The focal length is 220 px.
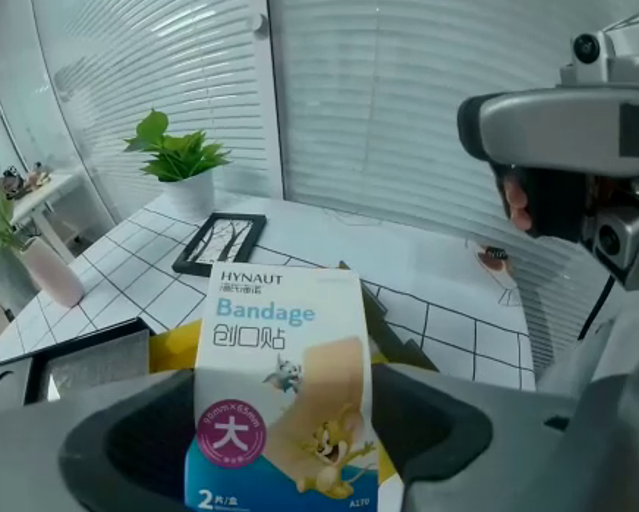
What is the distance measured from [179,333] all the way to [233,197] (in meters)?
0.367

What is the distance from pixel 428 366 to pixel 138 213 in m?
0.630

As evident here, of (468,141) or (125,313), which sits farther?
(125,313)

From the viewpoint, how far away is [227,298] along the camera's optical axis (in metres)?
0.101

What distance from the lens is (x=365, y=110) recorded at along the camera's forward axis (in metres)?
0.329

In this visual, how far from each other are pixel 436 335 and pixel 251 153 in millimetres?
464

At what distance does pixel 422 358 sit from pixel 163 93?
2.265 feet

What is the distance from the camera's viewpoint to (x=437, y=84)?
269mm

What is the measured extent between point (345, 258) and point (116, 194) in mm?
1078

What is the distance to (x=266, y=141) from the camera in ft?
1.286

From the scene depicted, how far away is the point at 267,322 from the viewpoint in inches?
3.90

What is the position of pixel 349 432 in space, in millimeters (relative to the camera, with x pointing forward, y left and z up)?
(87, -16, -81)

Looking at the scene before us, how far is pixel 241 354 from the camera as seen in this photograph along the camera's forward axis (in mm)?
91

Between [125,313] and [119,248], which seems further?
[119,248]

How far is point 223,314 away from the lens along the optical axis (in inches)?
3.82

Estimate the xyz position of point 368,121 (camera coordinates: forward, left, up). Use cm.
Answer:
(33.9, -8.6, 22.3)

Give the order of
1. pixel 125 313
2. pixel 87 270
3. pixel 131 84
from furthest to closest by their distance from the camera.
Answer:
pixel 131 84, pixel 87 270, pixel 125 313

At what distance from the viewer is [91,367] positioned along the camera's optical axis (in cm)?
13.1

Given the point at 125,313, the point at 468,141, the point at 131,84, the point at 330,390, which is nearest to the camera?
the point at 468,141

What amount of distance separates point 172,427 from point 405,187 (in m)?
0.443

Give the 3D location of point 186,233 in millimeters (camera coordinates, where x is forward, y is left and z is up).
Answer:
(376, 253, 44)

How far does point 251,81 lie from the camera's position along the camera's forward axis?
0.332 metres
